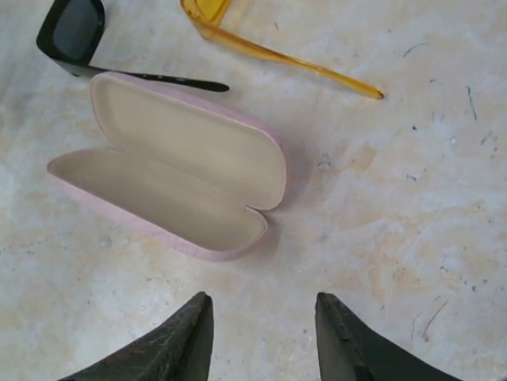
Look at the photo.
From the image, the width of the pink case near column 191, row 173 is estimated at 9 cm.
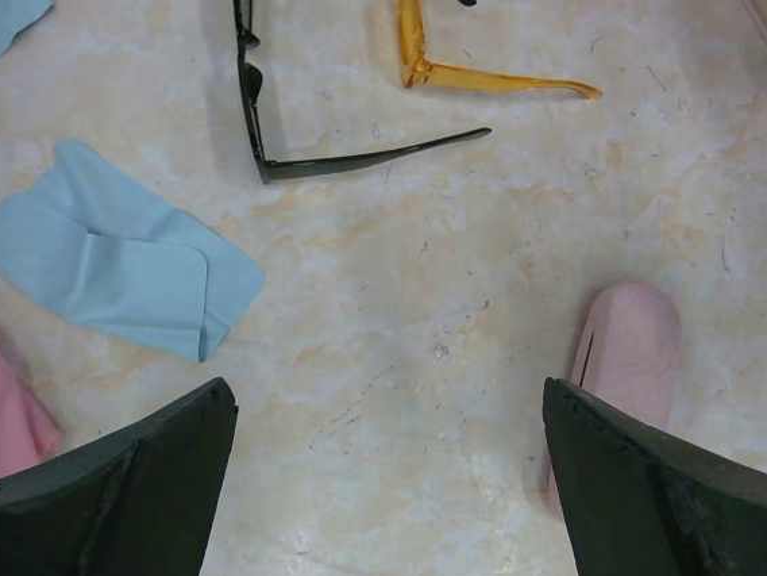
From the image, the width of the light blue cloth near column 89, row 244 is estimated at 8 cm.
